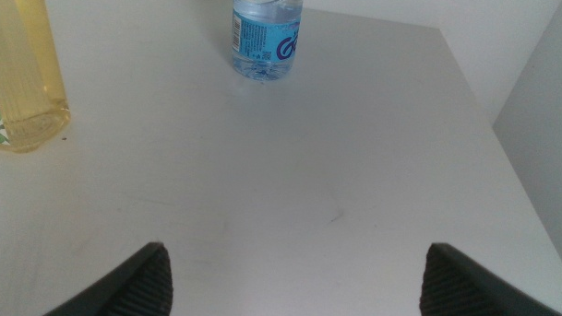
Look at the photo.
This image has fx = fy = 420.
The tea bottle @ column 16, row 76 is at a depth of 11.0 inches.
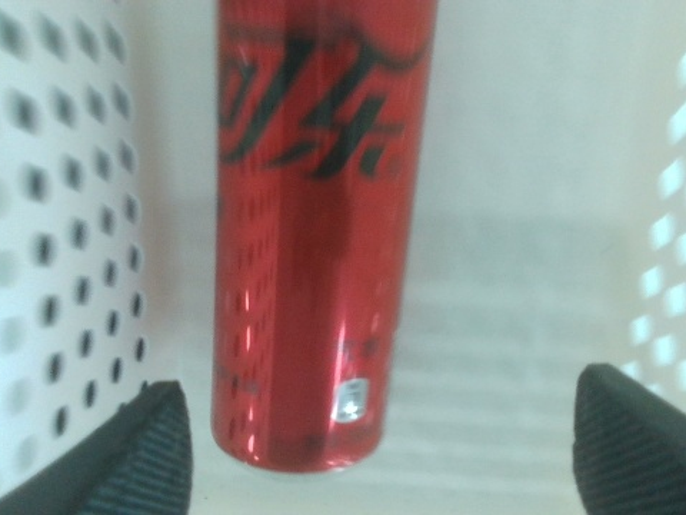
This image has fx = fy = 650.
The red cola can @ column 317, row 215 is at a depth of 6.4 inches.
